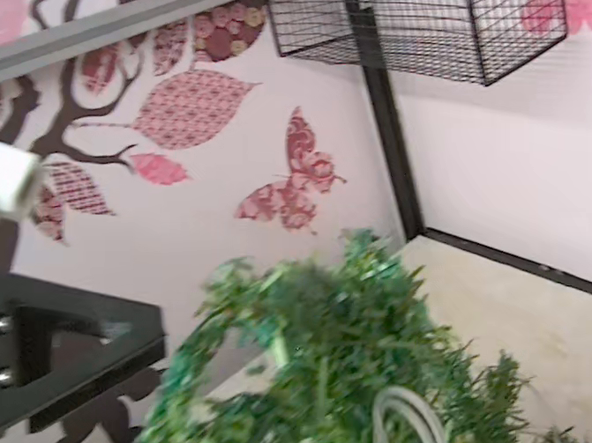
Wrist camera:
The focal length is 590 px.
Along the optical axis, pixel (318, 55) lies beyond pixel (112, 338) by 552 mm.
Comparing pixel (396, 34) with pixel (418, 197), the nearer to the camera is pixel (396, 34).
The image puts pixel (438, 268) at a depth of 911 mm.
The distance separating pixel (318, 55) and pixel (590, 214) is roughly 442 mm.
Measured in 3D, the distance from pixel (396, 34) to pixel (438, 268) is 338 mm.
